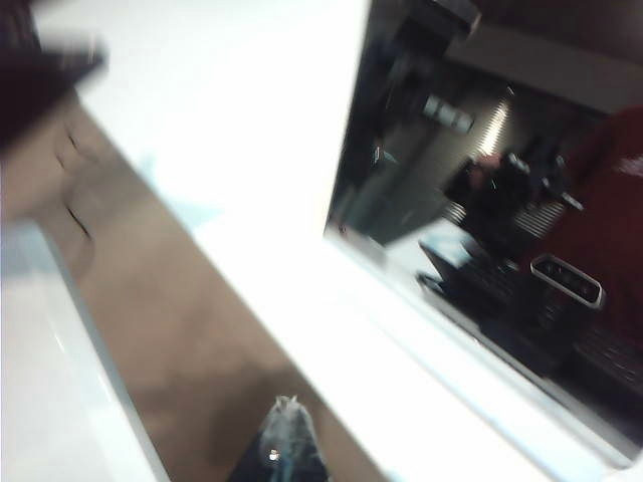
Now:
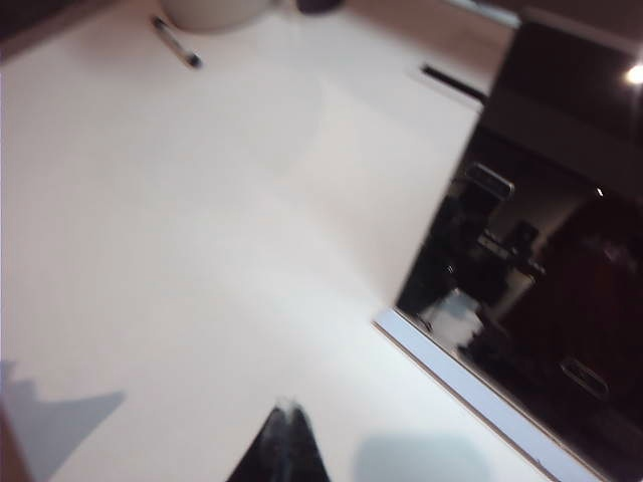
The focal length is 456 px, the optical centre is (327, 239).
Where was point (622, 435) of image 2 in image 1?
out of view
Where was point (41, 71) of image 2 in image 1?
out of view
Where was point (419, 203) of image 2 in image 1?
out of view
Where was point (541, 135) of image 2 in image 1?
out of view
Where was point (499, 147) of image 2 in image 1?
out of view
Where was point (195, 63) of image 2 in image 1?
out of view
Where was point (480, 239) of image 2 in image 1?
out of view
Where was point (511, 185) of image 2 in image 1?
out of view
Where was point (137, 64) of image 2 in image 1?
out of view
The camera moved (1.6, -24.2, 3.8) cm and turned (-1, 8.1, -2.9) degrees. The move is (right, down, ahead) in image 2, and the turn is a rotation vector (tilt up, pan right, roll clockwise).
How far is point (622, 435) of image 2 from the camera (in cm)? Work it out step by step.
Match in image 1: out of view, so can't triangulate
Depth by eye ≈ 28.7 cm
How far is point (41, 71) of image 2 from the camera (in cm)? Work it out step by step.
Match in image 1: out of view, so can't triangulate
Depth by eye ≈ 67.3 cm
